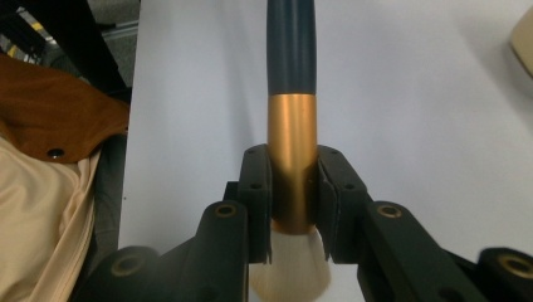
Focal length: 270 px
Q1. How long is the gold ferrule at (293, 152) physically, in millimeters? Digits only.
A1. 40

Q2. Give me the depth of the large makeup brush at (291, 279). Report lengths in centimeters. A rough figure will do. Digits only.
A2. 8

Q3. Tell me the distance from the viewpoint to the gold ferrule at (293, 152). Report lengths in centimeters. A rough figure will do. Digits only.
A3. 8

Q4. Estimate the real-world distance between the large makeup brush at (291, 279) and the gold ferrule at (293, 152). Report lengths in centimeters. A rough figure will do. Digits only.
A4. 4

